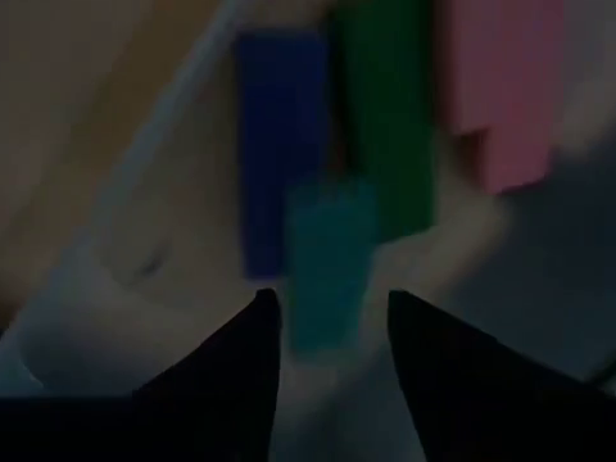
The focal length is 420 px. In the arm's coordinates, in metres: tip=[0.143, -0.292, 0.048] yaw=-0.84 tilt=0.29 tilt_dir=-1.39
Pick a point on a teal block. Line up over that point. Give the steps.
Teal block: at (330, 263)
Spot straight below the gripper: (315, 265)
Gap right in the image ≈ 0.005 m
Gap up in the image ≈ 0.000 m
Image right, in the arm's axes = (cos(yaw), sin(yaw)) = (cos(-0.84), sin(-0.84)) = (0.667, -0.745)
Image up, in the arm's axes = (-sin(yaw), cos(yaw)) = (0.745, 0.667)
Move = gap right * image right + gap up * image up = 0.005 * (0.667, -0.745) + 0.000 * (0.745, 0.667) = (0.003, -0.004) m
New position = tip + move = (0.143, -0.292) + (0.003, -0.004) = (0.146, -0.296) m
Length of the move = sqrt(0.003^2 + (-0.004)^2) = 0.005 m
Lined up to begin with (within 0.02 m)? 0.005 < 0.02, so yes
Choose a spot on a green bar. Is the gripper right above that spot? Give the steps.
Green bar: at (386, 116)
Spot straight below the gripper: (315, 265)
Gap right in the image ≈ 0.024 m
Gap up in the image ≈ 0.042 m
Image right, in the arm's axes = (cos(yaw), sin(yaw)) = (cos(-0.84), sin(-0.84)) = (0.667, -0.745)
Image up, in the arm's axes = (-sin(yaw), cos(yaw)) = (0.745, 0.667)
Move = gap right * image right + gap up * image up = 0.024 * (0.667, -0.745) + 0.042 * (0.745, 0.667) = (0.047, 0.010) m
New position = tip + move = (0.143, -0.292) + (0.047, 0.010) = (0.190, -0.282) m
Length of the move = sqrt(0.047^2 + 0.010^2) = 0.048 m
Lined up (within 0.02 m)? 0.048 >= 0.02, so no
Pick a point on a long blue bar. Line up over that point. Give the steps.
Long blue bar: at (277, 154)
Spot straight below the gripper: (315, 265)
Gap right in the image ≈ -0.009 m
Gap up in the image ≈ 0.031 m
Image right, in the arm's axes = (cos(yaw), sin(yaw)) = (cos(-0.84), sin(-0.84)) = (0.667, -0.745)
Image up, in the arm's axes = (-sin(yaw), cos(yaw)) = (0.745, 0.667)
Move = gap right * image right + gap up * image up = -0.009 * (0.667, -0.745) + 0.031 * (0.745, 0.667) = (0.017, 0.027) m
New position = tip + move = (0.143, -0.292) + (0.017, 0.027) = (0.160, -0.265) m
Length of the move = sqrt(0.017^2 + 0.027^2) = 0.032 m
Lined up to begin with (within 0.02 m)? 0.032 >= 0.02, so no
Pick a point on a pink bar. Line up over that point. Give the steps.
Pink bar: at (502, 90)
Spot straight below the gripper: (315, 265)
Gap right in the image ≈ 0.055 m
Gap up in the image ≈ 0.049 m
Image right, in the arm's axes = (cos(yaw), sin(yaw)) = (cos(-0.84), sin(-0.84)) = (0.667, -0.745)
Image up, in the arm's axes = (-sin(yaw), cos(yaw)) = (0.745, 0.667)
Move = gap right * image right + gap up * image up = 0.055 * (0.667, -0.745) + 0.049 * (0.745, 0.667) = (0.073, -0.008) m
New position = tip + move = (0.143, -0.292) + (0.073, -0.008) = (0.216, -0.300) m
Length of the move = sqrt(0.073^2 + (-0.008)^2) = 0.073 m
Lined up to begin with (within 0.02 m)? 0.073 >= 0.02, so no
